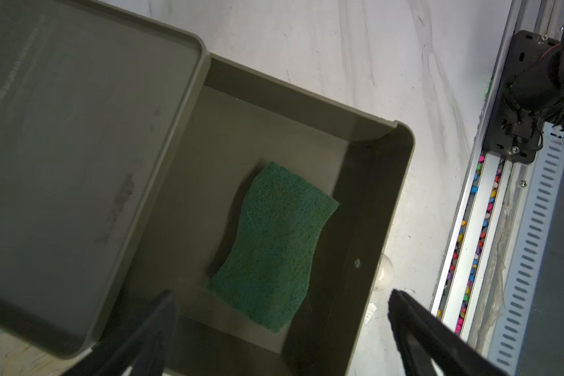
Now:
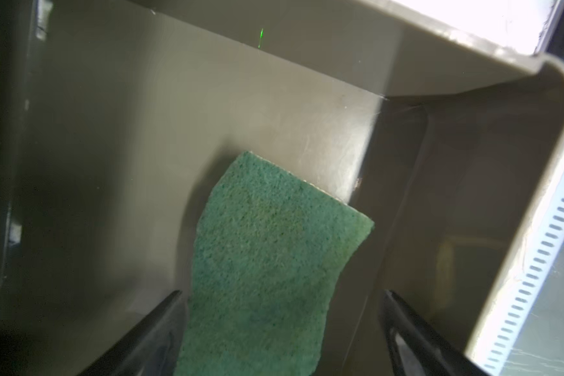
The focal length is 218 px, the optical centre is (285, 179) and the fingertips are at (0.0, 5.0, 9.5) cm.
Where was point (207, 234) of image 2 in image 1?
[249, 202]
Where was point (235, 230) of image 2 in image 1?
[263, 200]
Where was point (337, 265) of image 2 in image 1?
[318, 225]
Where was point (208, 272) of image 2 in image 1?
[247, 222]
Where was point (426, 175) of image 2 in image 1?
[373, 182]
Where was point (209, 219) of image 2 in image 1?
[251, 194]
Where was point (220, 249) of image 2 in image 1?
[255, 210]
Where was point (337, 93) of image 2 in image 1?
[325, 139]
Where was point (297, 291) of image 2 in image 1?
[295, 238]
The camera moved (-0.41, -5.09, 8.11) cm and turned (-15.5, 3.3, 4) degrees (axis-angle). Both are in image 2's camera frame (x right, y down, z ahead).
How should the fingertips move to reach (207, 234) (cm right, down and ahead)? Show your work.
Same point in image 1: (249, 202)
Lens distortion: small
Without the rotation = (249, 202) rotated by (15.5, -3.3, -4) degrees = (235, 146)
Parallax in y = 146 - 234 = -88 px
Pixels from centre = 146 - 179 = -33 px
Depth = (focal length * move down - pixels from centre * move ahead) / parallax = (218 * (-5.09) - (-33) * 8.11) / (-88) = (-1109.62 - (-267.63)) / (-88) = -841.99 / (-88) = 9.6 cm
Right of the camera = (x - centre x) * depth / focal length = (207 - 285) * 9.6 / 218 = -3.4 cm
Down from the camera = (y - centre y) * depth / focal length = (234 - 179) * 9.6 / 218 = 2.4 cm
Offset = (right, down, depth) - fingertips = (-3.4, 2.4, 9.6) - (0.0, 5.0, 9.5) = (-3.4, -2.6, 0.1) cm
If I closed now, would that point be between the fingertips? no
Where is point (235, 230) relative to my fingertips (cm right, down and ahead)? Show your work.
Same point in image 1: (263, 200)
Lens distortion: small
Without the rotation = (263, 200) rotated by (15.5, -3.3, -4) degrees = (249, 143)
Parallax in y = 143 - 230 = -87 px
Pixels from centre = 143 - 179 = -36 px
Depth = (focal length * move down - pixels from centre * move ahead) / parallax = (218 * (-5.09) - (-36) * 8.11) / (-87) = (-1109.62 - (-291.96)) / (-87) = -817.66 / (-87) = 9.4 cm
Right of the camera: about -2.2 cm
Down from the camera: about 2.0 cm
Offset = (right, down, depth) - fingertips = (-2.2, 2.0, 9.4) - (0.0, 5.0, 9.5) = (-2.2, -3.0, -0.1) cm
If I closed now, would that point be between the fingertips? no
